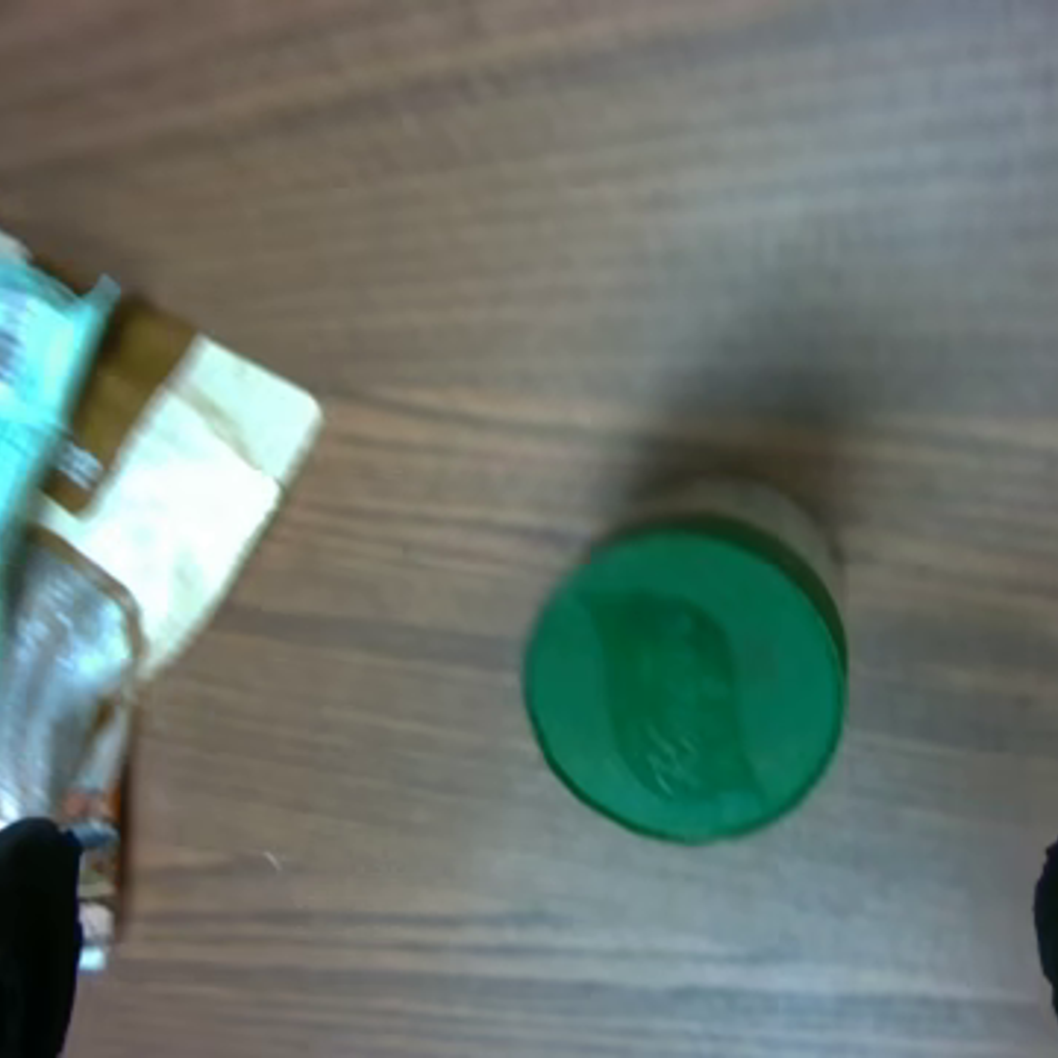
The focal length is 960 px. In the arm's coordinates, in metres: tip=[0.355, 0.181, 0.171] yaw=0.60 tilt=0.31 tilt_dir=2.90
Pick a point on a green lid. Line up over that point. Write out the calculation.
Green lid: at (686, 650)
Spot straight below the gripper: (685, 610)
Offset right in the image: about 0.000 m
Offset up in the image: about -0.009 m
Image right, in the arm's axes = (cos(yaw), sin(yaw)) = (cos(0.60), sin(0.60)) = (0.825, 0.565)
Image up, in the arm's axes = (-sin(yaw), cos(yaw)) = (-0.565, 0.825)
Move = offset right * image right + offset up * image up = 0.000 * (0.825, 0.565) + (-0.009) * (-0.565, 0.825) = (0.005, -0.007) m
New position = tip + move = (0.355, 0.181) + (0.005, -0.007) = (0.360, 0.174) m
Length of the move = sqrt(0.005^2 + (-0.007)^2) = 0.009 m
Lined up already (within 0.02 m)? 0.009 < 0.02, so yes
